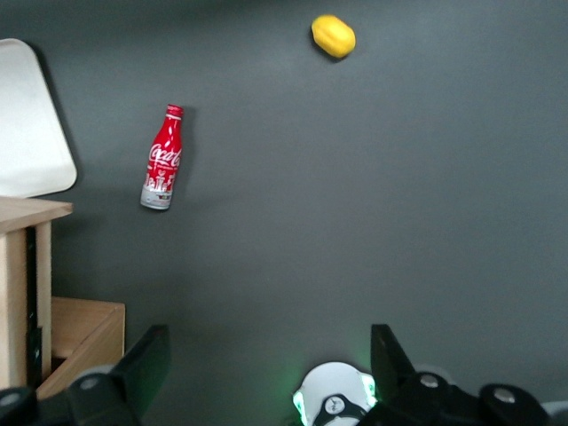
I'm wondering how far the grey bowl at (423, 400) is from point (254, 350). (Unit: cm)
Not in view
